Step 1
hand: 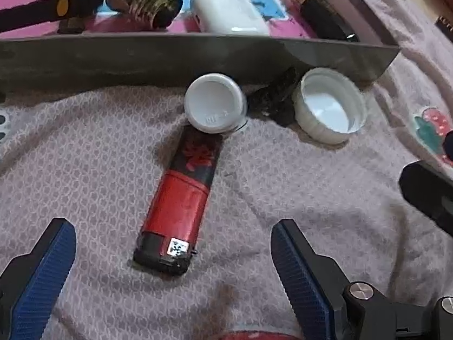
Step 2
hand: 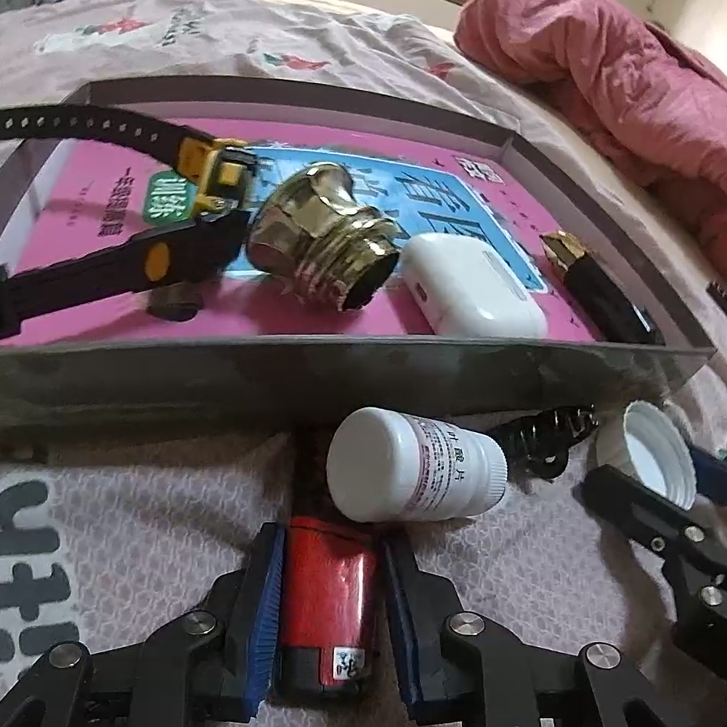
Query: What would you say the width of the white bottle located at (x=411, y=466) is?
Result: Looks like 2.4 cm.
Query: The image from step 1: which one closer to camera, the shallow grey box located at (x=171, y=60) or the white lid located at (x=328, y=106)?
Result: I'd say the shallow grey box.
